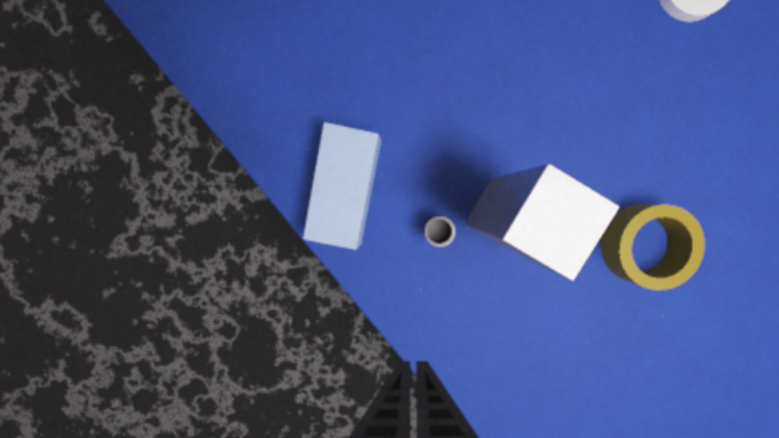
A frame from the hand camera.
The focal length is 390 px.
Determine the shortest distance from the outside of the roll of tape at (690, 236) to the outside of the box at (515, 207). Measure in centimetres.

10 centimeters

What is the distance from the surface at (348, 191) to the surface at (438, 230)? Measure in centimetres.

13 centimeters

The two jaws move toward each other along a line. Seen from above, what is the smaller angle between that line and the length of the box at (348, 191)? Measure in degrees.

78°

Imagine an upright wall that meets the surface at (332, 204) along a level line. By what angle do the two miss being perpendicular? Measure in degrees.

0°

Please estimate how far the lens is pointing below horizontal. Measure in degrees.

86°

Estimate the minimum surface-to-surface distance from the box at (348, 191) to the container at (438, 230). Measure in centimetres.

8 centimeters

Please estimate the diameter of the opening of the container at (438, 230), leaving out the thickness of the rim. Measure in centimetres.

3 centimeters

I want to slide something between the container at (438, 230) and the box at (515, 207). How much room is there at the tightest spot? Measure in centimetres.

2 centimeters

